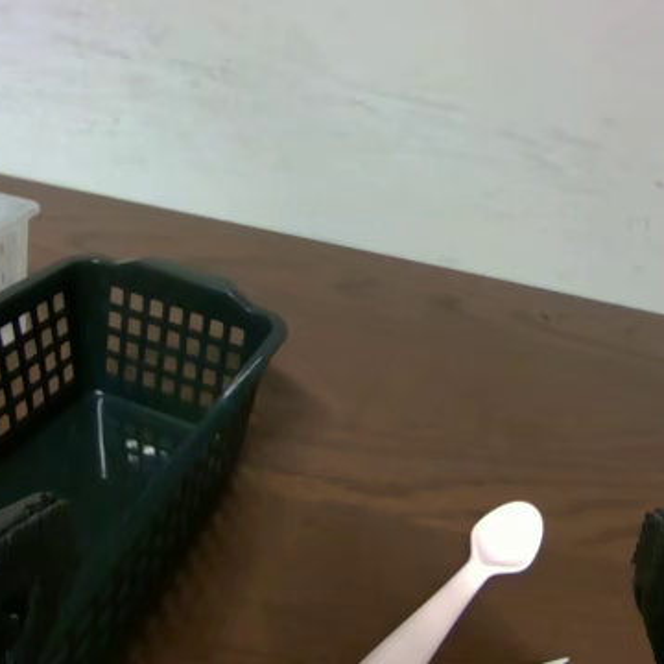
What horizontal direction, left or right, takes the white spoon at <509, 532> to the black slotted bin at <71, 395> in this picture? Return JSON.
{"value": "left"}
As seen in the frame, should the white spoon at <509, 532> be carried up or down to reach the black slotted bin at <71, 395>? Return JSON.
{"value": "up"}
